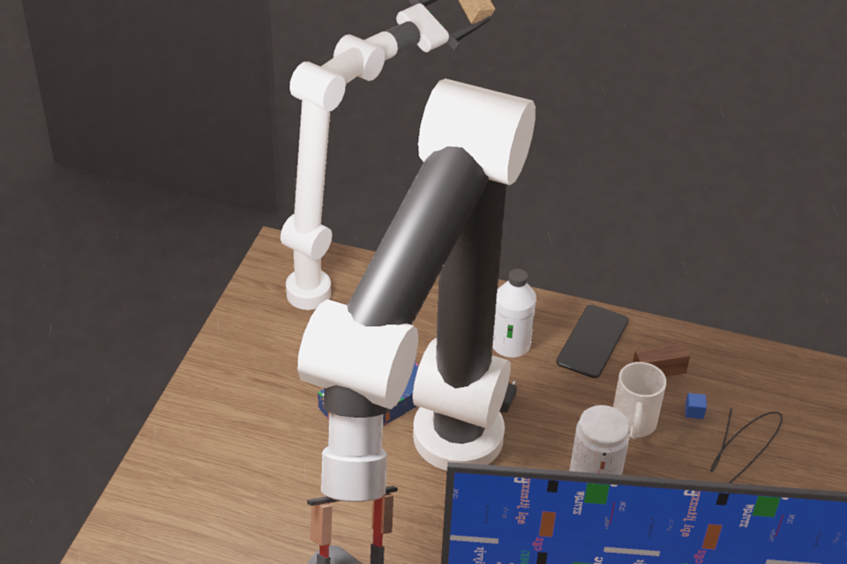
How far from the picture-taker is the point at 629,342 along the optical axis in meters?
2.281

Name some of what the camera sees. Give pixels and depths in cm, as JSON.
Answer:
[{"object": "phone", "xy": [592, 341], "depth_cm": 226.8}, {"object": "block", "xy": [665, 359], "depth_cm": 219.6}]

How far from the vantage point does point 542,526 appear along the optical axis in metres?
1.559

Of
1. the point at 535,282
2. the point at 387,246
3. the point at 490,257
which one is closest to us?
the point at 387,246

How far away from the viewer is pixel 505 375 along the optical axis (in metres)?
2.022

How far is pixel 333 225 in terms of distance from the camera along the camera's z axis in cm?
358.4

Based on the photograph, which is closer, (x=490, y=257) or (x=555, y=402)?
(x=490, y=257)

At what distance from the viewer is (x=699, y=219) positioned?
143.39 inches

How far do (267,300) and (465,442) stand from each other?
48.0 centimetres

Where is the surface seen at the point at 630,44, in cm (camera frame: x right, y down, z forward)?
(65.4, -75.2, 426.0)

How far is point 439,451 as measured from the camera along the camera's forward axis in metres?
2.050

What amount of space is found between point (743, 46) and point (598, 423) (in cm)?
259.8

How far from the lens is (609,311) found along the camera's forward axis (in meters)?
2.322

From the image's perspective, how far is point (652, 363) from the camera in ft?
7.199

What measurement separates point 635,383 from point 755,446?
0.690 ft

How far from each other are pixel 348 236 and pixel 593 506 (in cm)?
209.6

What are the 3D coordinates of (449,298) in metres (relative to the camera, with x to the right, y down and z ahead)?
(0.036, 0.023, 1.858)

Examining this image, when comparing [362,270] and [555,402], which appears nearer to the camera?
[555,402]
